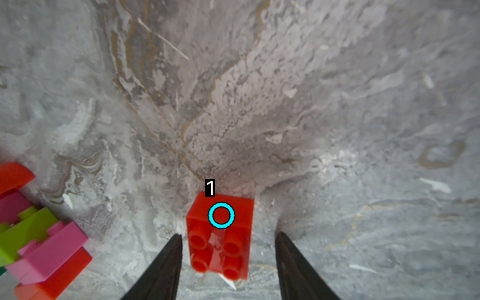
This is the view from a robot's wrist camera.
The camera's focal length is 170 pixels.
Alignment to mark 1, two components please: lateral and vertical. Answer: Left: 0.005 m, up: 0.022 m.
